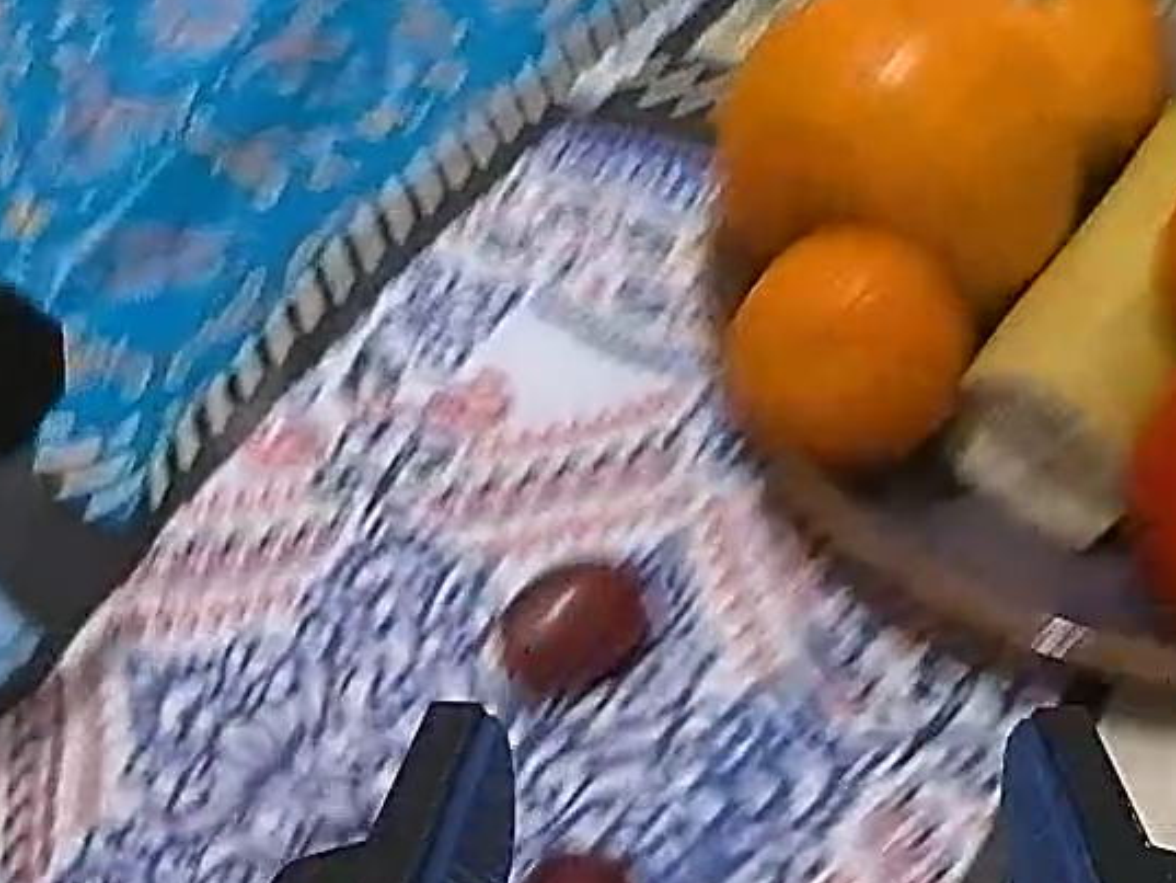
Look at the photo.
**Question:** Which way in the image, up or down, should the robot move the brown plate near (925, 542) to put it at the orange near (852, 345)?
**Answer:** up

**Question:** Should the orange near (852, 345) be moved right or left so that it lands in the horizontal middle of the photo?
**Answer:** left

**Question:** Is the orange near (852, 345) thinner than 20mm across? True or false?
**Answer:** false

